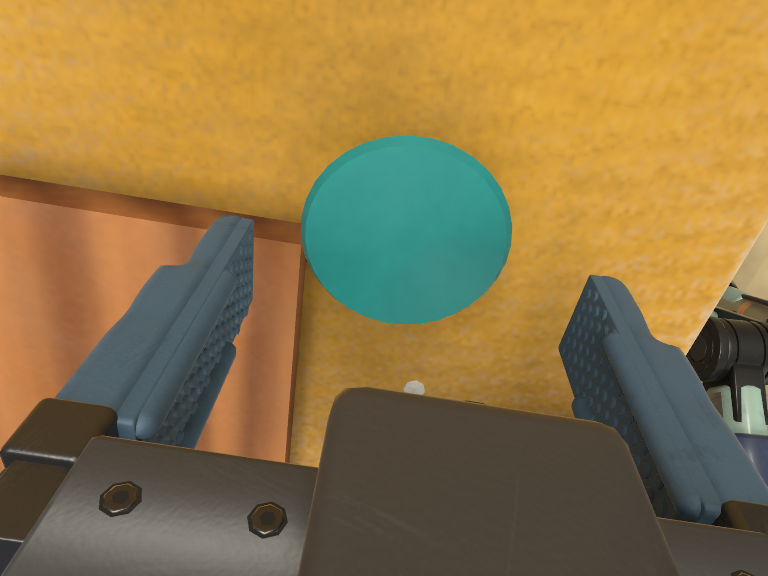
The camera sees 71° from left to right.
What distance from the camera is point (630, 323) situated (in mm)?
133

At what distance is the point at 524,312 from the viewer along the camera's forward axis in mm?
249

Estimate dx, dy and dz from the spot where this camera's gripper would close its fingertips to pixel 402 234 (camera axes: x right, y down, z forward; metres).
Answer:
(-0.004, -0.016, 0.003)

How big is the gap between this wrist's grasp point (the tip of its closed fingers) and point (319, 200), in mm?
38

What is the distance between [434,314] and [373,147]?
0.196 ft

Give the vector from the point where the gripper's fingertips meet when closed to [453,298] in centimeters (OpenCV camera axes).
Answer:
(1.4, 0.4, 1.7)

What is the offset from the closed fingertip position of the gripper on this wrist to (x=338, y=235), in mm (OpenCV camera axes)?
(-23, -16, 6)

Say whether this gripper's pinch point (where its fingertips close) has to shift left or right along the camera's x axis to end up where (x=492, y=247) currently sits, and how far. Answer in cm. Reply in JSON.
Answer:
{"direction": "right", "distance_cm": 2.4}

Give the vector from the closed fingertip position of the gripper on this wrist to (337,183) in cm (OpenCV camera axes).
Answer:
(-2.3, -3.0, -0.2)

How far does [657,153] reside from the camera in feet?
0.671

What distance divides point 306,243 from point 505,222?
61mm

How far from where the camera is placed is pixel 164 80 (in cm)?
20.0

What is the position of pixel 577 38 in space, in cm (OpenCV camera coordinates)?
(6.7, -8.6, 18.4)

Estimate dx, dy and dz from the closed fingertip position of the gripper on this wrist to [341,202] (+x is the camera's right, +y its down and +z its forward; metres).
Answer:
(-0.022, -0.025, 0.001)

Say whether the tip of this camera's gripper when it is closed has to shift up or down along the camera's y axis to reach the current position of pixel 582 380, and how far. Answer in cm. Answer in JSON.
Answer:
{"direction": "down", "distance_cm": 2.5}

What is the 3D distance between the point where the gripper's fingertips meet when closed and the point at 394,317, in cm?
2.6

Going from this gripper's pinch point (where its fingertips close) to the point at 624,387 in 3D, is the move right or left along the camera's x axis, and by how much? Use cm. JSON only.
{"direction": "right", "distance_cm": 4.3}

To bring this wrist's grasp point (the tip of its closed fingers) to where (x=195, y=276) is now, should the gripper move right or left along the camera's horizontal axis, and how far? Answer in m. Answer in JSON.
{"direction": "left", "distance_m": 0.051}

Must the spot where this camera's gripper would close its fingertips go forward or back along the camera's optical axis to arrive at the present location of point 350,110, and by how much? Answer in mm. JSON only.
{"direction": "forward", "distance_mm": 44}

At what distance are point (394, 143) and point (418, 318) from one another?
0.060 m
